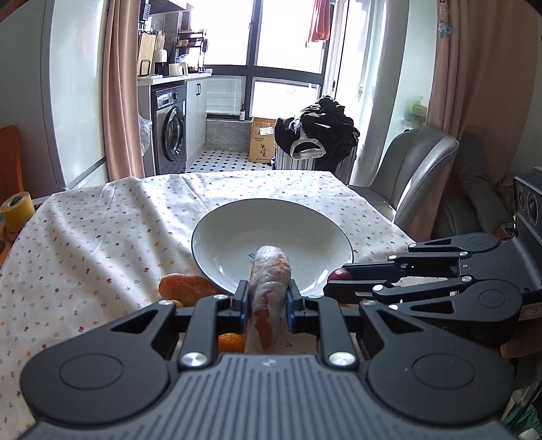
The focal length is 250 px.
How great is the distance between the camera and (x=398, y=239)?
41.3 centimetres

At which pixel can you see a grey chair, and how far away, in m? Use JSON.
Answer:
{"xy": [420, 169], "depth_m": 0.919}

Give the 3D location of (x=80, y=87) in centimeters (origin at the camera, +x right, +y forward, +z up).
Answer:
(-76.2, 69.2, 56.5)

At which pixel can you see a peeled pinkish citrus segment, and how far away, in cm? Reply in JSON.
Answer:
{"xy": [269, 281], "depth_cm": 13.2}

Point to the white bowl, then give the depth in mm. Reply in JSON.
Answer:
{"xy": [237, 237], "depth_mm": 357}

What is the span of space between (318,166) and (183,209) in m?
1.013

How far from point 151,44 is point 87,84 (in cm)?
78.1

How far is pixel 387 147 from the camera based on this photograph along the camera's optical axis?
1222 millimetres

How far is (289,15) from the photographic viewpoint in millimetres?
1958

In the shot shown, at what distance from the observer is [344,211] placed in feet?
1.532

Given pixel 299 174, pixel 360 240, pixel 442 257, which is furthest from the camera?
pixel 299 174

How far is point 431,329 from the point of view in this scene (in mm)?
63

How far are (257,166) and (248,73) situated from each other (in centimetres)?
108.1

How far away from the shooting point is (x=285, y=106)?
263.3cm

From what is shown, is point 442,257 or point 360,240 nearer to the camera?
point 442,257

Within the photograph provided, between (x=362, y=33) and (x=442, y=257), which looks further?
(x=362, y=33)

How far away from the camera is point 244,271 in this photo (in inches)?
12.21

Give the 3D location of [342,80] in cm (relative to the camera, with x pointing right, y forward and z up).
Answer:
(63.1, 180.4, 122.8)

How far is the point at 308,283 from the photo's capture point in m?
0.305

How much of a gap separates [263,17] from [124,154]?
2184 mm
